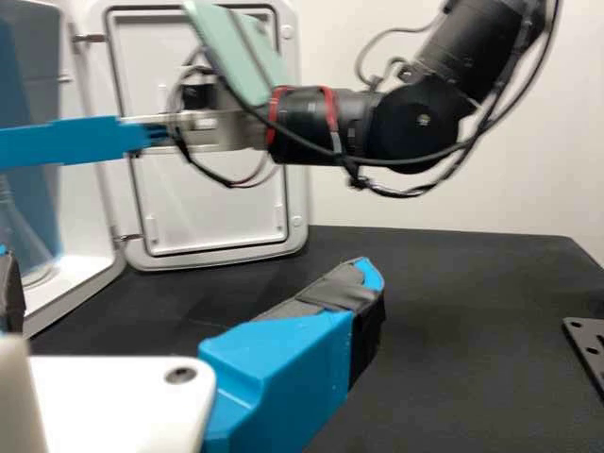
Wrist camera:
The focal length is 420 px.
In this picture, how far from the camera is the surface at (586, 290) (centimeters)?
Maybe 52.1 centimeters.
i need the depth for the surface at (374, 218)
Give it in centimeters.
I'd estimate 76.7 centimeters.
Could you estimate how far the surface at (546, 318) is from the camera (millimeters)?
Roughly 465 millimeters.
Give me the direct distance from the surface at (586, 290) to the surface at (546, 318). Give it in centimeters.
About 10.0 centimeters apart.
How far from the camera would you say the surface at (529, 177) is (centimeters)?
Somewhere near 69.4 centimeters.
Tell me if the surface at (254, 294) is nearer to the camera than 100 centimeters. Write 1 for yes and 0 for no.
1
